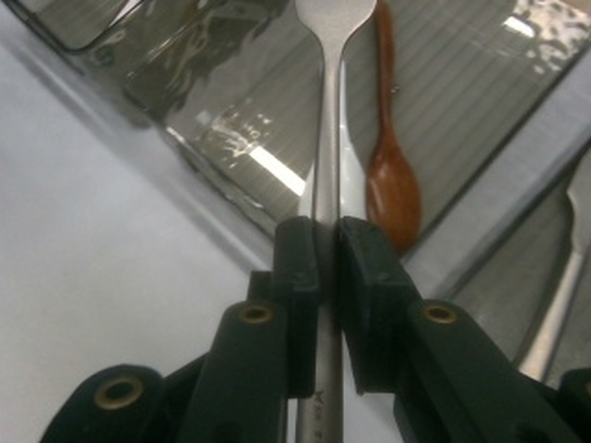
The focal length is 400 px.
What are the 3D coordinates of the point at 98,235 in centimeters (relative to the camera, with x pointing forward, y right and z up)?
(24.9, -12.4, -0.9)

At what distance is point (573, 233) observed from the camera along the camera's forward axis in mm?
226

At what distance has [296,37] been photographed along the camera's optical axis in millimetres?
280

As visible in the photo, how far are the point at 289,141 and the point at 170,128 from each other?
8.1cm

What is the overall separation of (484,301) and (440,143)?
9.9cm

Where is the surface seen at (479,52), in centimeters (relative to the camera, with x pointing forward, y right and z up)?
(26.9, 12.3, 11.3)

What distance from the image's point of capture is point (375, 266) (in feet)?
0.228

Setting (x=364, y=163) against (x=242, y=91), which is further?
(x=242, y=91)

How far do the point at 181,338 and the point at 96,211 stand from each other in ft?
0.330

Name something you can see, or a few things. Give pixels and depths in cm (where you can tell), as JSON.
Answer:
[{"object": "brown spoon", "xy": [394, 189], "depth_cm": 21.5}, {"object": "metal fork", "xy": [327, 139]}]

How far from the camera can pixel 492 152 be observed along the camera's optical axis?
0.247 meters

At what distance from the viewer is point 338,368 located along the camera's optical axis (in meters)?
0.088

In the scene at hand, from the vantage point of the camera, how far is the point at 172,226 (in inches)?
9.75

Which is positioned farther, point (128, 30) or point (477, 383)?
point (128, 30)

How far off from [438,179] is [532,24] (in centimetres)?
13.5

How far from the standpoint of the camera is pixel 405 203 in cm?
21.5

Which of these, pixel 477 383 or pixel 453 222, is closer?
pixel 477 383

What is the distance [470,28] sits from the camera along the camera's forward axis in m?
0.275
